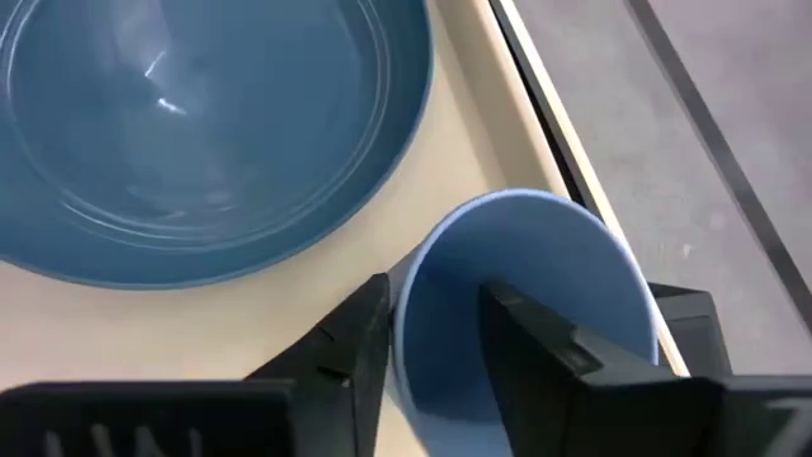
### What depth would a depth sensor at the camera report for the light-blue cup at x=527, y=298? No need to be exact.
87 mm

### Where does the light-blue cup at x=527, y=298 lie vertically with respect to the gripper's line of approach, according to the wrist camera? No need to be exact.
11 mm up

